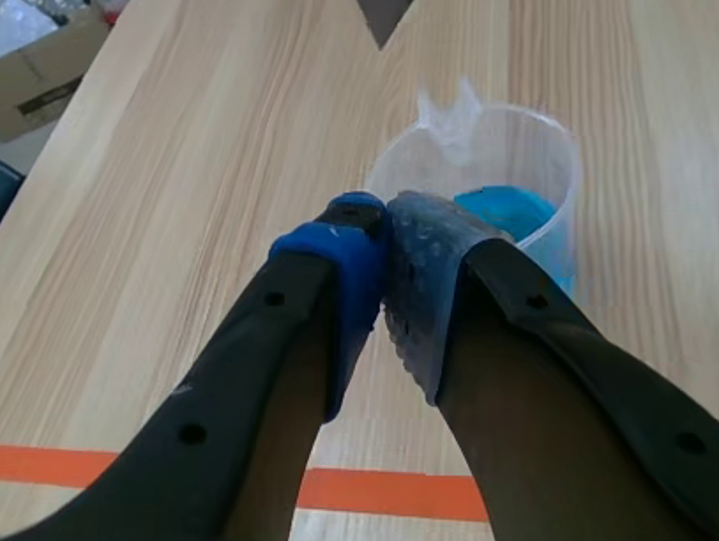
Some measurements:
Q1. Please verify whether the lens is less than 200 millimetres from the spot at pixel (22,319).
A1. no

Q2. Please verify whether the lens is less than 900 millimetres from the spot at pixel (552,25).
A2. yes

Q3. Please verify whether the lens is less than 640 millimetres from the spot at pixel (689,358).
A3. yes

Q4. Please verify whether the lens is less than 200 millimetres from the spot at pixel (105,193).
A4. no

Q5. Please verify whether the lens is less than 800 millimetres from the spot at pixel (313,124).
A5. yes

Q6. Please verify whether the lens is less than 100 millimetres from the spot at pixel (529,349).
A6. yes

